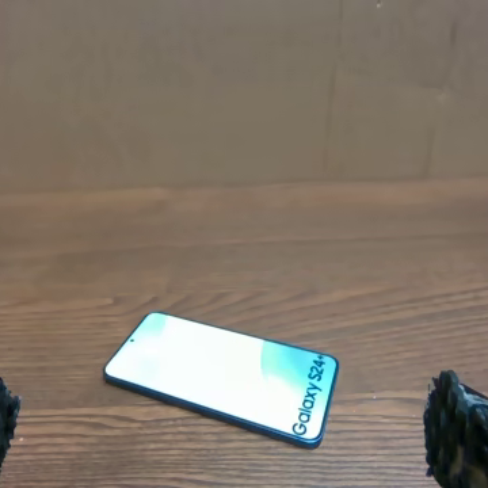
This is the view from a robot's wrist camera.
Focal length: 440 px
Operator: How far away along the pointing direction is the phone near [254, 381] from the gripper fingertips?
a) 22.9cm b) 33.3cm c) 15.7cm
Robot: c) 15.7cm
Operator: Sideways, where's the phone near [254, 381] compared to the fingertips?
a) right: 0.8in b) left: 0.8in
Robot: a) right: 0.8in
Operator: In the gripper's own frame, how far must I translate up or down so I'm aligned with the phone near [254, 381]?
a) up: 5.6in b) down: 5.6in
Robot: b) down: 5.6in
